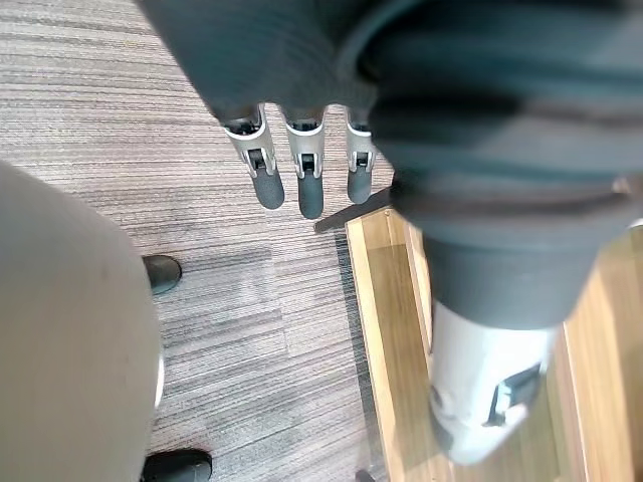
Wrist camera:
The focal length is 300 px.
In the real scene, the grey carpet at (202, 140) and the spot at (58, 289) are separated by 44.7 centimeters, point to point.
Of the grey carpet at (202, 140) and the spot at (326, 88), the one nearer the lens is the spot at (326, 88).
The spot at (329, 75) is at a depth of 6.8 centimeters.
In the comparison between the spot at (157, 234) and the spot at (304, 18), the closer to the camera is the spot at (304, 18).
The depth of the spot at (58, 289) is 14.0 centimeters.
Comparing how far the spot at (282, 344) and the spot at (24, 234) are from the camera, the nearer is the spot at (24, 234).
The distance of the spot at (282, 344) from the spot at (329, 75) is about 54.7 centimeters.
